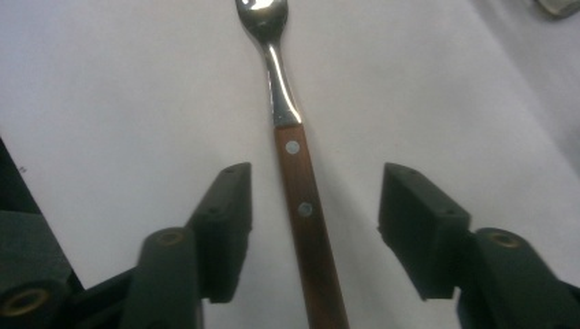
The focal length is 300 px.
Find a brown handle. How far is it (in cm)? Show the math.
Location: (320, 288)
Edges: (293, 231), (325, 225)
Span in the image = √((325 − 293)² + (231 − 225)²) = 33 px
Physical span ≈ 1.2 cm
Depth = focal length × physical span / span in the image = 300 × 1.2 / 33 = 10.9 cm
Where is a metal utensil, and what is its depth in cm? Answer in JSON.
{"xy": [297, 167], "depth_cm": 12.7}
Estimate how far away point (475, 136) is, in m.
0.14
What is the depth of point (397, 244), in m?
0.09
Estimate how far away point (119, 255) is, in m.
0.13
